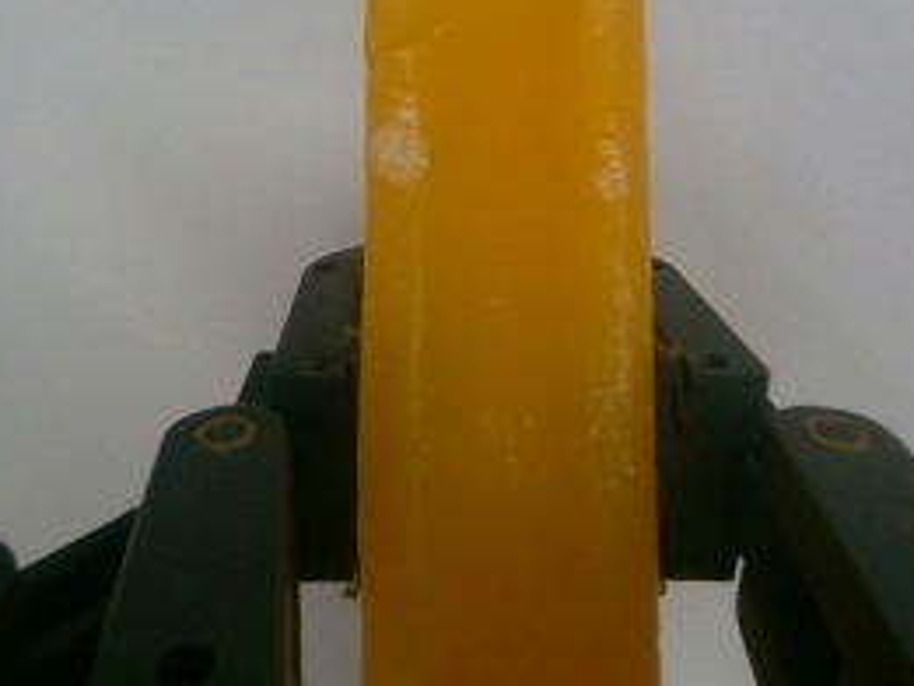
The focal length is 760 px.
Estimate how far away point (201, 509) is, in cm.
6.2
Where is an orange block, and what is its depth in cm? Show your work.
Pixel: (506, 362)
Opposite edges: (365, 281), (649, 281)
Apparent size = 649 - 365 = 284 px
Real size ≈ 2.9 cm
Distance = focal length × real size / apparent size = 760 × 2.9 / 284 = 7.8 cm
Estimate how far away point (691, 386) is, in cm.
7.5
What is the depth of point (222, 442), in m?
0.072
